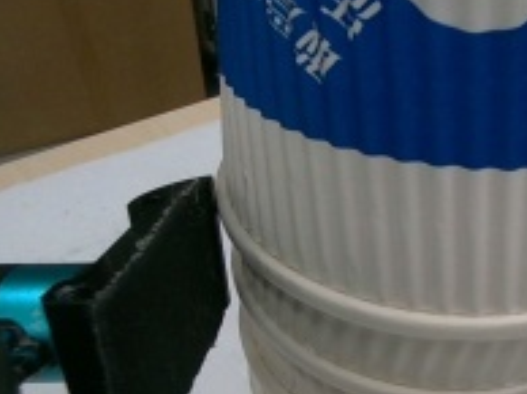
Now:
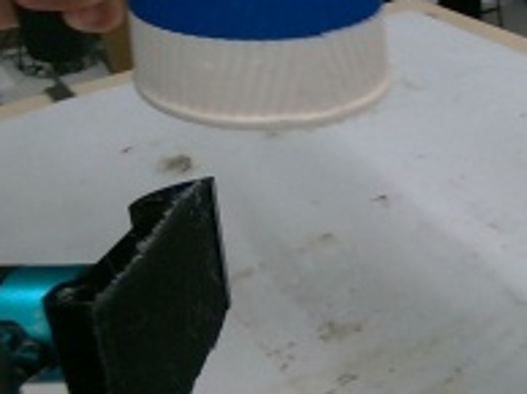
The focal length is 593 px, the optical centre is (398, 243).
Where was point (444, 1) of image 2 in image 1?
hidden
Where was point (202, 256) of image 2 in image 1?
on the gripper
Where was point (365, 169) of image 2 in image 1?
hidden
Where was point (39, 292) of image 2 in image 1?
on the gripper
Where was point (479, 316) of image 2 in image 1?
out of view
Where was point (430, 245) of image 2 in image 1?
out of view
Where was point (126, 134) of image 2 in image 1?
out of view
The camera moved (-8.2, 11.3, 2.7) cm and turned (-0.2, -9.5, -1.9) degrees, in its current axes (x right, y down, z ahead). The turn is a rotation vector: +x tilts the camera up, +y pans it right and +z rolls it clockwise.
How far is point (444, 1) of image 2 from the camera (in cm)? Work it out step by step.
Match in image 1: hidden, so can't triangulate
Depth by eye ~ 145.3 cm
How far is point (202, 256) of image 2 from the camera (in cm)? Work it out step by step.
Match in image 1: it moves with the camera, so can't triangulate
Depth by eye ~ 9.9 cm
